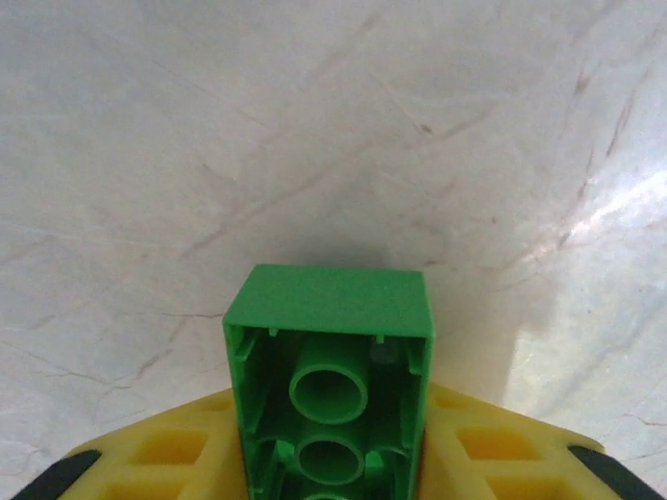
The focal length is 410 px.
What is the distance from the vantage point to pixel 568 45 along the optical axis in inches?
2.51

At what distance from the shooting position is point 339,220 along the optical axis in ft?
0.27

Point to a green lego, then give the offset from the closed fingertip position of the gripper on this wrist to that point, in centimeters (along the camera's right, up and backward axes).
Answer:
(327, 353), offset (-0.1, 1.8, 2.4)

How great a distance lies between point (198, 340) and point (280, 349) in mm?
28

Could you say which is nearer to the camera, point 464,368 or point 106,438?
point 106,438

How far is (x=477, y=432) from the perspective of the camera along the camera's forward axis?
2.75 inches

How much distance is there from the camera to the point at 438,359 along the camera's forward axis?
0.09 metres

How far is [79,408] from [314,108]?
4.35 inches

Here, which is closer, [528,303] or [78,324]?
[528,303]

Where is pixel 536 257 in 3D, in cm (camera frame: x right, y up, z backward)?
(4.0, -0.1, -7.8)

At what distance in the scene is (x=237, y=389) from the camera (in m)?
0.07

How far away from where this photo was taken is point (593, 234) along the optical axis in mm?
75

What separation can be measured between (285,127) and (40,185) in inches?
2.30

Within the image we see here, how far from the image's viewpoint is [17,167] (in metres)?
0.09

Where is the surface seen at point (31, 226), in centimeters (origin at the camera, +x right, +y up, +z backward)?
(-6.9, 0.6, -9.5)

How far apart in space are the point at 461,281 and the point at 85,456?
72 millimetres

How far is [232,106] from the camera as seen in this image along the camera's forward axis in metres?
0.08

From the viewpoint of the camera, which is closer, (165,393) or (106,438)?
(106,438)
